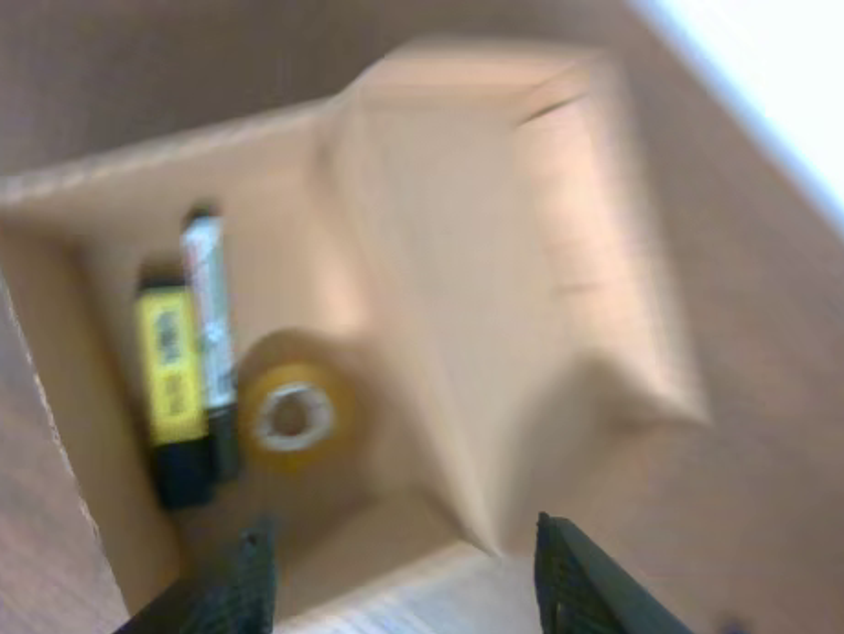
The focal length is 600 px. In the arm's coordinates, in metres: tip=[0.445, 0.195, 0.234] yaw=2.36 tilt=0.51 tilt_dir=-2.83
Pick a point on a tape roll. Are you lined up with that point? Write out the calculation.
Tape roll: at (297, 405)
Going straight down, the gripper lands at: (305, 399)
Offset right in the image ≈ -0.005 m
Offset up in the image ≈ -0.004 m
Image right, in the arm's axes = (cos(yaw), sin(yaw)) = (cos(2.36), sin(2.36)) = (-0.710, 0.704)
Image up, in the arm's axes = (-sin(yaw), cos(yaw)) = (-0.704, -0.710)
Move = offset right × image right + offset up × image up = -0.005 × (-0.710, 0.704) + (-0.004) × (-0.704, -0.710) = (0.006, -0.001) m
Goal = tip + move = (0.445, 0.195) + (0.006, -0.001) = (0.451, 0.194) m
Length of the move = √(0.006² + (-0.001)²) = 0.006 m
Lined up (within 0.02 m)? 0.006 < 0.02, so yes
